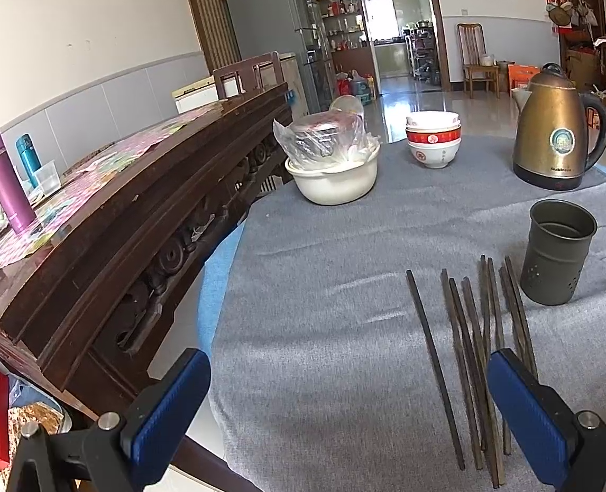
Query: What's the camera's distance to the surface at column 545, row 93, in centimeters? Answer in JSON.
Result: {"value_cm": 40.6}
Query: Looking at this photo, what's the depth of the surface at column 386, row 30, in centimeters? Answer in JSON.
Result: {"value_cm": 393.2}
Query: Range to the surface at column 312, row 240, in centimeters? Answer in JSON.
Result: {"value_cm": 53.0}
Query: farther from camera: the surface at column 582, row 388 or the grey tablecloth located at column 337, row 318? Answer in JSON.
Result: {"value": "grey tablecloth located at column 337, row 318"}
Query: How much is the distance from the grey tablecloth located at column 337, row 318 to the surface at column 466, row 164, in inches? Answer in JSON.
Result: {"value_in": 18.8}
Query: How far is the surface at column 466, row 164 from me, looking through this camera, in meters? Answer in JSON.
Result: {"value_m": 0.627}
